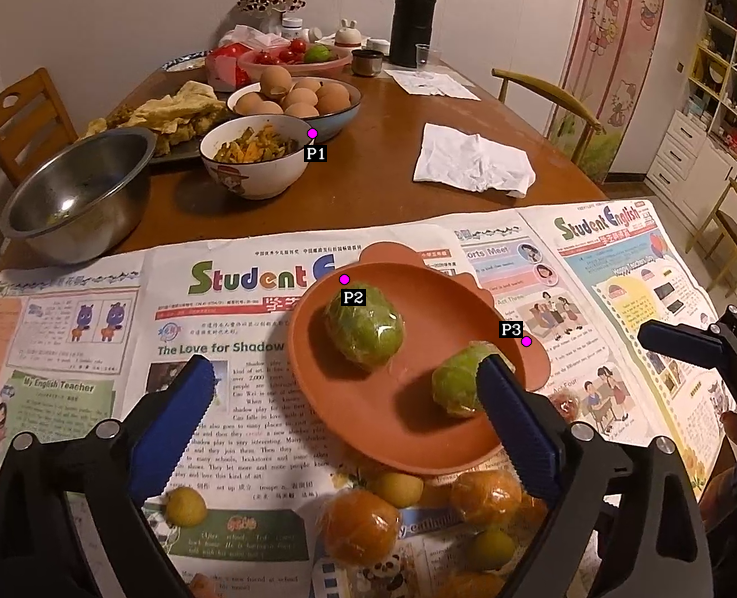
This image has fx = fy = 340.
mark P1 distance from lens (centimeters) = 30.0
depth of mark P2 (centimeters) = 23.5
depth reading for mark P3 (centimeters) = 21.2
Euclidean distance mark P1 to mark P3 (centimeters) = 26.2
